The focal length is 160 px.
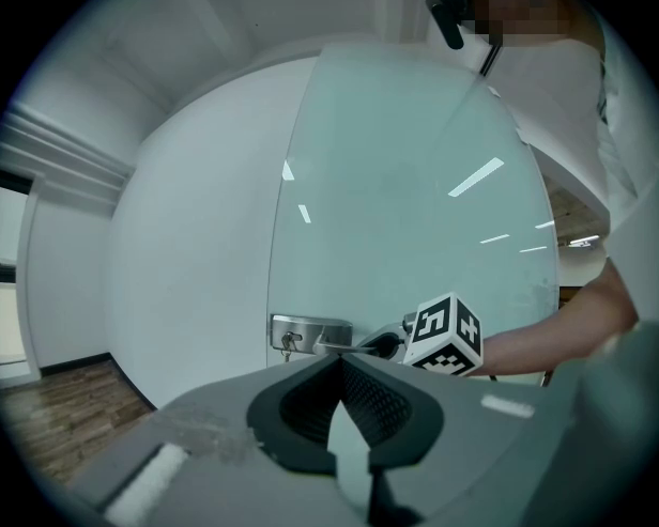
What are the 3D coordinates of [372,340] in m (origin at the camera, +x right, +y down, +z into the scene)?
(0.075, 0.133, 0.256)

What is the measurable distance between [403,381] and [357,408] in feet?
0.121

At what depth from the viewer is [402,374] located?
0.207 ft

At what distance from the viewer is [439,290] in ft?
1.070

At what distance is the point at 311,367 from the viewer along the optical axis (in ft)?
0.259

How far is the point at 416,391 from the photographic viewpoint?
0.050 m

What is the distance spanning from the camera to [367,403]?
0.065 m

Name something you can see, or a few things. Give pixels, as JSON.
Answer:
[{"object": "lock plate", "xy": [309, 332]}]

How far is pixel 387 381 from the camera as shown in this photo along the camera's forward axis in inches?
2.36

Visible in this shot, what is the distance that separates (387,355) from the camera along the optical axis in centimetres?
24.6

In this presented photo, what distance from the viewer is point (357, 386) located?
2.94 inches

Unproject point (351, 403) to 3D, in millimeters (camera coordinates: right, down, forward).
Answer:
(13, 83, 77)
